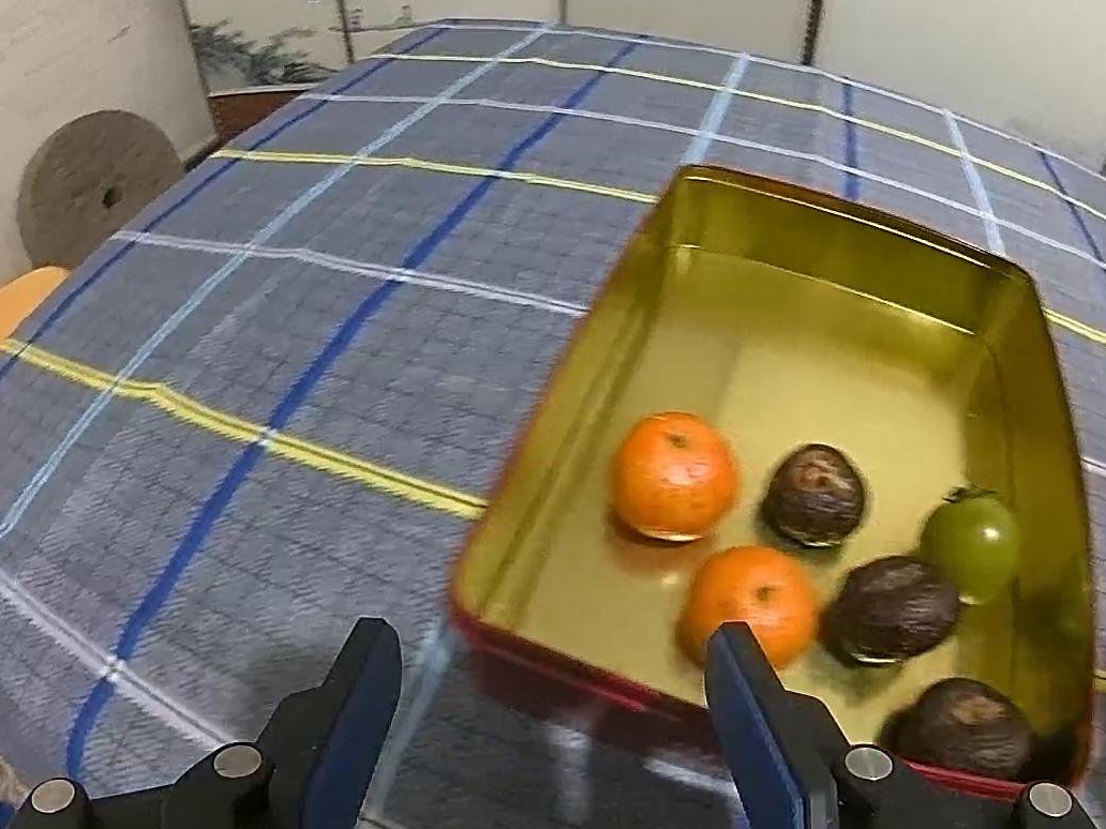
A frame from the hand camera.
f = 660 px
The fruit at <674, 467> — how wide is it in reality? Roughly is fine.
about 4cm
Tell me how far into the scene the fruit at <674, 467> sits, measured from the camera. Roughly is fine.
about 19cm
